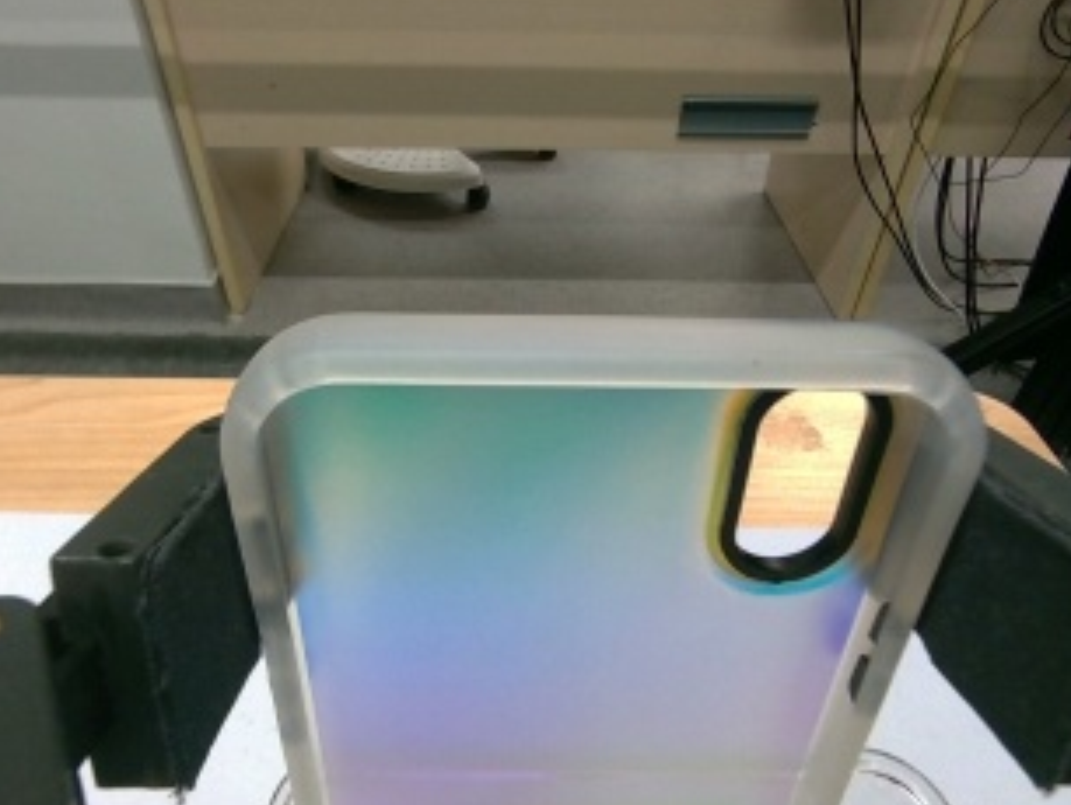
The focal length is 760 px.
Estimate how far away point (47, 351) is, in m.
1.380
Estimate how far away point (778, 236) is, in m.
1.723
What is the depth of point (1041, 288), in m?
1.077
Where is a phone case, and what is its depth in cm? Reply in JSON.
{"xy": [547, 659], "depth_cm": 8.6}
